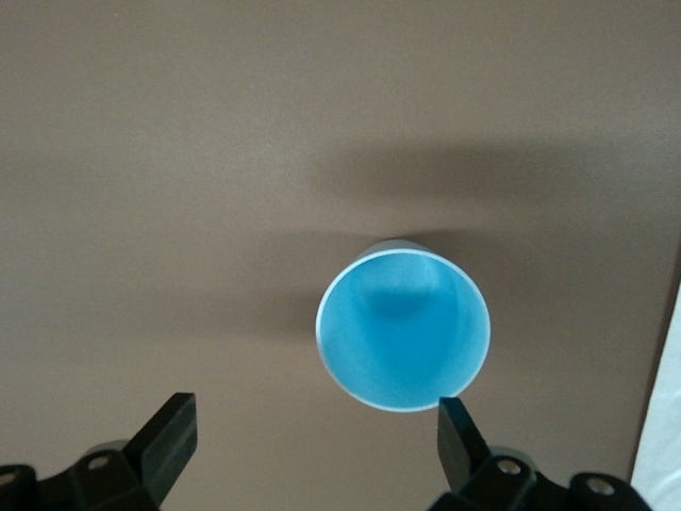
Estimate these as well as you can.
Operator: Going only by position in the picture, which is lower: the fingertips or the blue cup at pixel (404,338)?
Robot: the fingertips
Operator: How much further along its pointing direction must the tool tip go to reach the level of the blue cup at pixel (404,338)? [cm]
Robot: 8.6
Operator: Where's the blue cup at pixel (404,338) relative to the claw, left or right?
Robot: right
